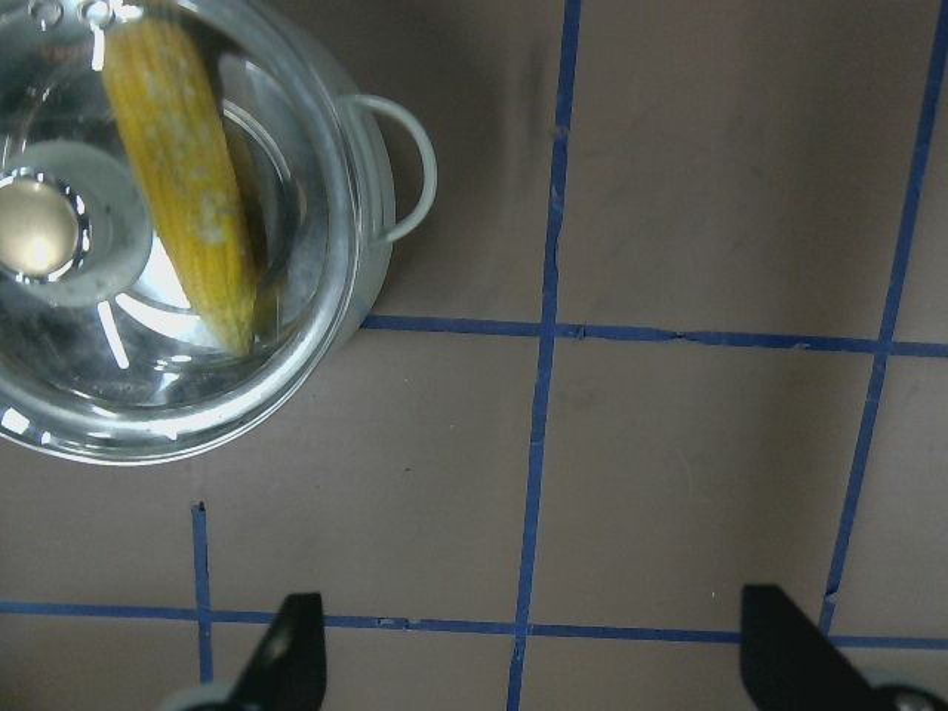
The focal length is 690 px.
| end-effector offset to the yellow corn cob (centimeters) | left: 17.4, up: 17.4 and forward: 20.5 |
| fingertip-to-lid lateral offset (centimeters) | left: 16.8 |
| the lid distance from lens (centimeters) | 36.0 |
